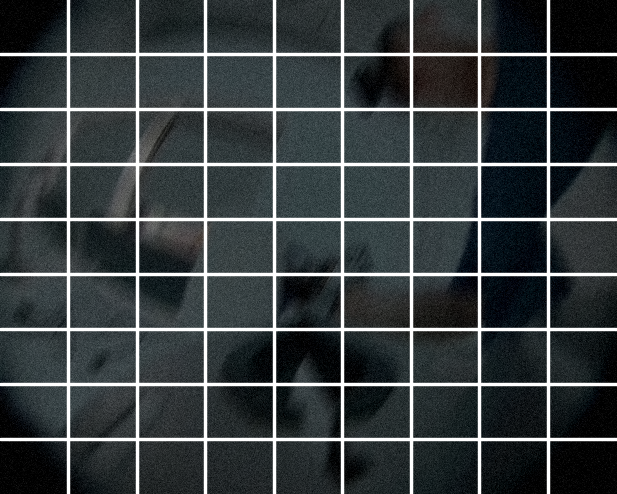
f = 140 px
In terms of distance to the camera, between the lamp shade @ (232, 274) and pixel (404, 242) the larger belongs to pixel (404, 242).
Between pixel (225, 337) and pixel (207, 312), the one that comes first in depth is pixel (225, 337).
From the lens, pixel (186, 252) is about 40 centimetres away.
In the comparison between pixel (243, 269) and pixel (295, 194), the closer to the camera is pixel (243, 269).
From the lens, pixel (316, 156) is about 65 centimetres away.
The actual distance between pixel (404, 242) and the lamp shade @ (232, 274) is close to 95 centimetres.
